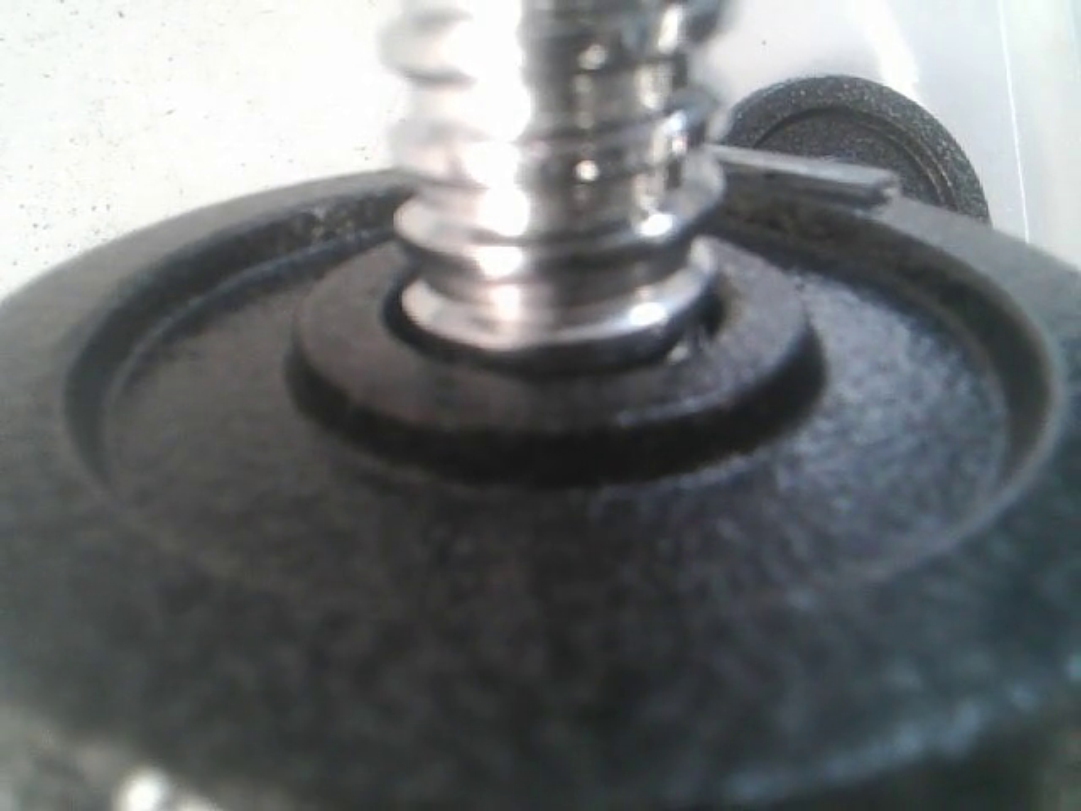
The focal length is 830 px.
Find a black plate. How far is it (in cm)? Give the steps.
Position in the image: (865, 132)
Edges: (749, 97), (972, 165)
Span in pixels = sqrt((972 - 749)**2 + (165 - 97)**2) = 233 px
Actual span ~ 6.7 cm
Distance from the camera = focal length * actual span / span in pixels = 830 * 6.7 / 233 = 23.9 cm
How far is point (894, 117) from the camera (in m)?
0.24
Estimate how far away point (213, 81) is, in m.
0.22
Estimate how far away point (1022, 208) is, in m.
0.26
